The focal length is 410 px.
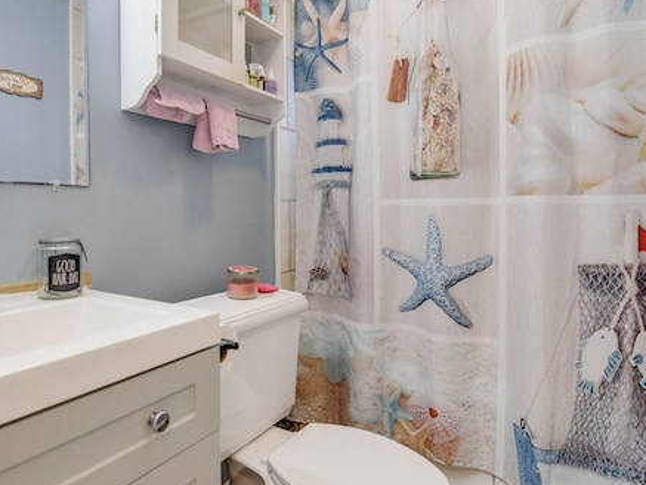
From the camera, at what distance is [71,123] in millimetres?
890

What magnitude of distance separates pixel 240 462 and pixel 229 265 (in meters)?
0.59

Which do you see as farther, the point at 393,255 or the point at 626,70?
the point at 393,255

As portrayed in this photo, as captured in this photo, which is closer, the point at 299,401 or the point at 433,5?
the point at 433,5

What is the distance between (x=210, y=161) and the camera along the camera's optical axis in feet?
4.20

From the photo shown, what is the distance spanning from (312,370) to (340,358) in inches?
4.8

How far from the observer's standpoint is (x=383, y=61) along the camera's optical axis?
1366 millimetres

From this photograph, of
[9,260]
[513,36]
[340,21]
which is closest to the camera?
[9,260]

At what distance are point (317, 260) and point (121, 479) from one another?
1015 mm

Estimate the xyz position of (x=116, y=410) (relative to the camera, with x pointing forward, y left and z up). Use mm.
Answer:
(561, 292, -234)

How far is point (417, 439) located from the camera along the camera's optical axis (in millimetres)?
1404

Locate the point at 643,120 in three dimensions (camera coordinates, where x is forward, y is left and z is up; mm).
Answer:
(1094, -794, 311)

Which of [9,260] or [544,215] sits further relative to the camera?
[544,215]

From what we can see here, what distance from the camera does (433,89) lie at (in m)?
1.28

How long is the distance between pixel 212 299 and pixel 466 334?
775mm

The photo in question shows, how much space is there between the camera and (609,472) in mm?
1181

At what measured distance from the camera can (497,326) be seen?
1.28 m

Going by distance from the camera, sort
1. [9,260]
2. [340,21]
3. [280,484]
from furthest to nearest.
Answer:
[340,21]
[280,484]
[9,260]

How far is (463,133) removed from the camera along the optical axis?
1283 millimetres

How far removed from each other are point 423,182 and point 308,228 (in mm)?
447

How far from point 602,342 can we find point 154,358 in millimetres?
1109

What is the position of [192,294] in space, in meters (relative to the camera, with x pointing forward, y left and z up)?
(1.25, 0.41, -0.16)

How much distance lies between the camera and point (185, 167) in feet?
3.90
